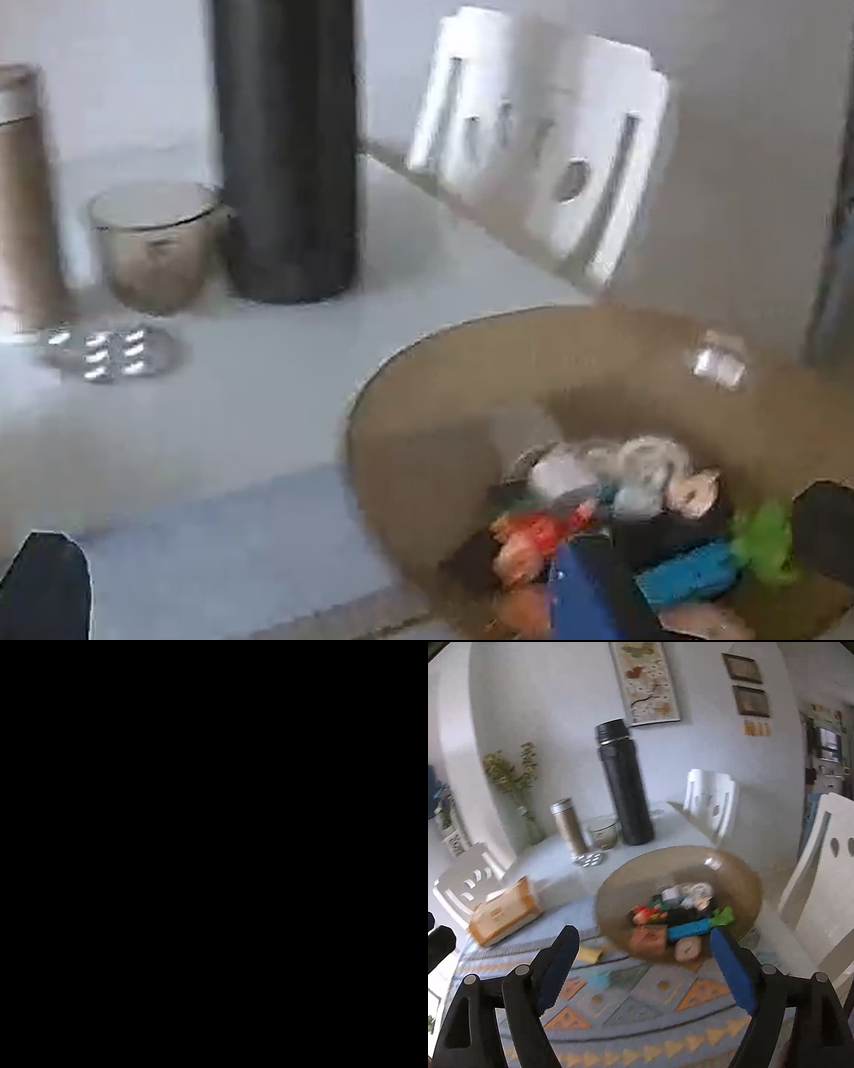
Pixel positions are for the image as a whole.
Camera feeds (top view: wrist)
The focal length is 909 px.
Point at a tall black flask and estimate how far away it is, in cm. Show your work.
Position in the image: (280, 69)
Endpoints: (208, 44), (358, 35)
Apparent span = sqrt((358 - 208)^2 + (44 - 35)^2) = 150 px
Real span ≈ 10.7 cm
Depth = focal length * real span / apparent span = 909 * 10.7 / 150 = 64.8 cm
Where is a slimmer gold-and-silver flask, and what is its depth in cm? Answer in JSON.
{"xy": [8, 203], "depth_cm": 61.4}
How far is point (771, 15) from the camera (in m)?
1.366
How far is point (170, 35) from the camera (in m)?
1.010
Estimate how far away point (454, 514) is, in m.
0.443
